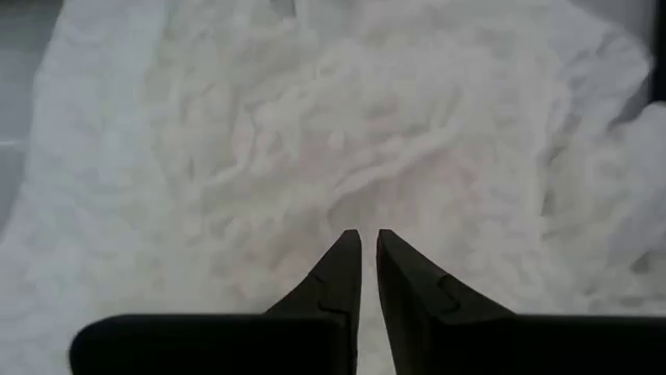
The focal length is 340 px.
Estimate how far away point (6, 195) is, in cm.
19.2
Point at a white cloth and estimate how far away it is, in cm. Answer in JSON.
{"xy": [246, 131], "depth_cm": 20.3}
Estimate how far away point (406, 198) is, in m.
0.201
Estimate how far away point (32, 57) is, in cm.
20.7
